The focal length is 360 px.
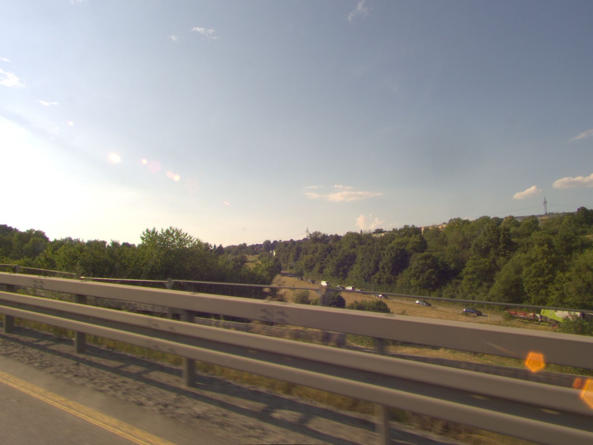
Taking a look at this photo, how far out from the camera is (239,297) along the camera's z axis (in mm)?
41318

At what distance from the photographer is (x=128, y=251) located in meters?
39.1

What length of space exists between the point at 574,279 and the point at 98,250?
294ft

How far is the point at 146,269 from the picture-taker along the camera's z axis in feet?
129

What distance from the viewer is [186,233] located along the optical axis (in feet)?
153

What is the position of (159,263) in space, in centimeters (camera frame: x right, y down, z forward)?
(-1460, 423, 3788)

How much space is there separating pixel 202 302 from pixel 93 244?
12551mm

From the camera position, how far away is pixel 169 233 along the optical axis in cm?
4470

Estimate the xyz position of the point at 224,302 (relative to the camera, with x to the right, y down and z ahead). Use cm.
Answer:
(-832, 872, 4077)

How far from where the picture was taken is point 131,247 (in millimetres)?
40480

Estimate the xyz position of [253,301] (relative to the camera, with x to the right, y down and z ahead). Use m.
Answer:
(-5.10, 8.86, 41.92)

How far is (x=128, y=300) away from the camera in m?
35.7

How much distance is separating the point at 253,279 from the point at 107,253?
1688 cm

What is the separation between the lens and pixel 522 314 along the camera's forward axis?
261 feet

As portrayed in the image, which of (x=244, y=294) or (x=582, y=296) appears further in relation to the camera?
(x=582, y=296)

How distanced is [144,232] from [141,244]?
6.74 feet

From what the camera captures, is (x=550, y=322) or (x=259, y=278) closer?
(x=259, y=278)

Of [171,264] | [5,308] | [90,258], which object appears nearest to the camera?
[5,308]

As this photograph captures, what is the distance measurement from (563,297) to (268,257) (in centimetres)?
7029

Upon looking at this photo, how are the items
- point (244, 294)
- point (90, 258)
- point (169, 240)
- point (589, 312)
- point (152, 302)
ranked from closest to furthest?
point (90, 258)
point (152, 302)
point (244, 294)
point (169, 240)
point (589, 312)

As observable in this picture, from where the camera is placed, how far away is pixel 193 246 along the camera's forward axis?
1825 inches

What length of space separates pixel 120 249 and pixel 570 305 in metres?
87.8

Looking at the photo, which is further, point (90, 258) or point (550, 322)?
point (550, 322)
